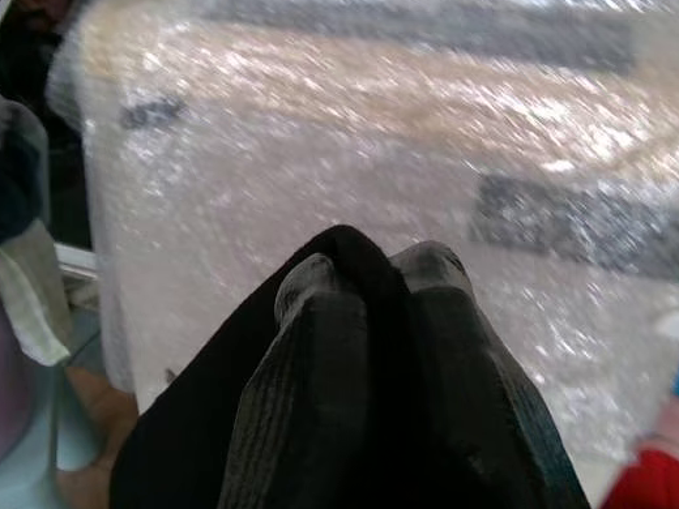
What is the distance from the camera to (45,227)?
0.532 metres

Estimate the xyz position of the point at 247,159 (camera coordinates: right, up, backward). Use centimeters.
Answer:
(-6.4, 6.5, -35.8)

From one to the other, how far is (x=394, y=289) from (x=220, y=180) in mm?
314

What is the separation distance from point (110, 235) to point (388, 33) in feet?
0.937

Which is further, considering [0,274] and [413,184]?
[0,274]

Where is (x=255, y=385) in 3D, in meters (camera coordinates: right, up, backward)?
(-0.011, -0.017, -0.067)

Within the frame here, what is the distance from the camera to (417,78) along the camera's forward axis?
0.309 m

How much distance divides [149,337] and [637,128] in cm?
41.0

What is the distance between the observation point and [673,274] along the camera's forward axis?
31.5cm

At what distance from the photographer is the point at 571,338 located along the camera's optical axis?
1.127 feet

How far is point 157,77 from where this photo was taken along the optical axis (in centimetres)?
36.6

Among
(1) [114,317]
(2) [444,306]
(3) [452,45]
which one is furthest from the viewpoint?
(1) [114,317]

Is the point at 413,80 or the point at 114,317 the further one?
the point at 114,317

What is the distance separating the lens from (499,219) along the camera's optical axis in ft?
1.065

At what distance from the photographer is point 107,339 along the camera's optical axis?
504 millimetres

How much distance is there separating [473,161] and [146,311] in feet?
1.010

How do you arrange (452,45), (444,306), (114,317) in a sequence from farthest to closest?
(114,317) → (452,45) → (444,306)

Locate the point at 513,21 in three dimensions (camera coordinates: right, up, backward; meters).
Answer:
(0.104, 0.140, -0.310)

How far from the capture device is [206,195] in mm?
380

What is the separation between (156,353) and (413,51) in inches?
13.46

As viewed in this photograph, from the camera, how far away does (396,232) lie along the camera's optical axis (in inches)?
13.53

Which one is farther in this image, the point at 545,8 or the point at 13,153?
the point at 13,153

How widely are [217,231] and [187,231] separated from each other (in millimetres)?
29
